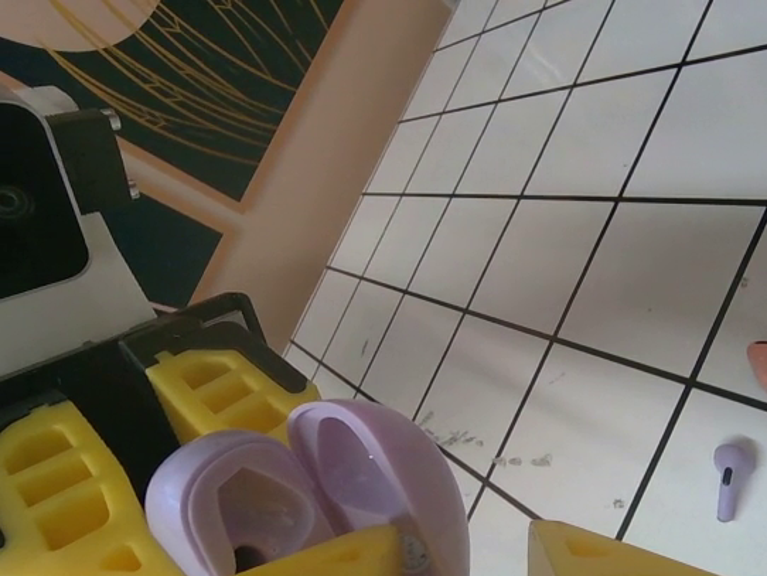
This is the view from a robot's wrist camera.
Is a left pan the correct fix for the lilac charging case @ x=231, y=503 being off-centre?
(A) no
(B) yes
B
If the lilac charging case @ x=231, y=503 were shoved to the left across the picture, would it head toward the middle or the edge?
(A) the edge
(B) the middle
A
